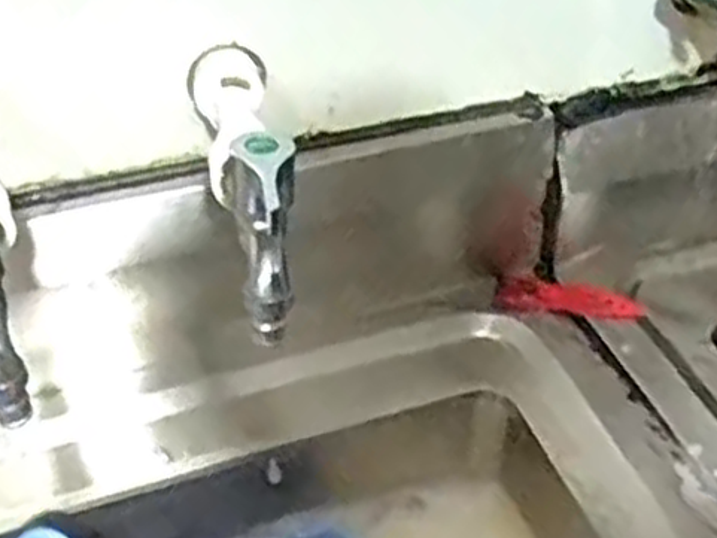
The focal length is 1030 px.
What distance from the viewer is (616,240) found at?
750mm

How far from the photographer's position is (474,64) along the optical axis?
75.9 cm

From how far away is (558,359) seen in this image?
69.9 cm

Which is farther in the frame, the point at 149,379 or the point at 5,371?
the point at 149,379

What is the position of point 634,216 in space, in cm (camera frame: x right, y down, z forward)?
(20.1, -3.8, 74.7)

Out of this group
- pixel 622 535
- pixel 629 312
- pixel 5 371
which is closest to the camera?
pixel 5 371

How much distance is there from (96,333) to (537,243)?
1.040ft

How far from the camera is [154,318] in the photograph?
0.677 meters

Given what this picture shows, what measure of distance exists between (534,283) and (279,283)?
326 mm

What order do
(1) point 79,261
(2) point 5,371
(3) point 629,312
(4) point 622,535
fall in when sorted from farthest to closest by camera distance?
(3) point 629,312, (1) point 79,261, (4) point 622,535, (2) point 5,371

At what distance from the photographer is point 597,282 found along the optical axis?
743 millimetres

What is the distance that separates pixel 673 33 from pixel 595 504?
1.083 feet

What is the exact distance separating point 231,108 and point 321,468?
27.8cm

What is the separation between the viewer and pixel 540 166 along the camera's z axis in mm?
714

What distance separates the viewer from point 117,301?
66.9 cm

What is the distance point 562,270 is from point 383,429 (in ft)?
0.580

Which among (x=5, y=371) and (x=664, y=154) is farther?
(x=664, y=154)

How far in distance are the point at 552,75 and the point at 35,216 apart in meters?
0.372

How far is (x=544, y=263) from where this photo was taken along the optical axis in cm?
75.0

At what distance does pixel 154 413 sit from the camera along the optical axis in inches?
27.40

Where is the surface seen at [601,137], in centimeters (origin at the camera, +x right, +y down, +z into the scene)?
(17.0, -9.2, 71.7)

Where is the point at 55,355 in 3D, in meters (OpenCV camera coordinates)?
(-0.198, 0.057, 0.673)

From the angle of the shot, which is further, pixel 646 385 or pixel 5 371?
pixel 646 385
